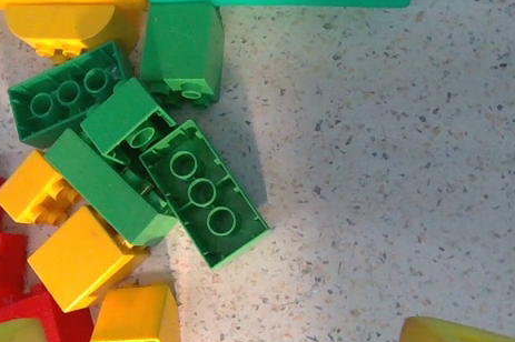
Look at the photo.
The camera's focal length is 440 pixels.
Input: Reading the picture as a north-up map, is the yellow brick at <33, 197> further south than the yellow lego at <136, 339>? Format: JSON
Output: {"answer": "no"}
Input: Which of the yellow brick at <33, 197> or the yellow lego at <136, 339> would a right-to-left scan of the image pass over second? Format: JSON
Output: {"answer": "the yellow brick"}
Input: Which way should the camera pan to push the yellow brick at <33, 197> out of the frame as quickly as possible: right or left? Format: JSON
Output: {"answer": "right"}
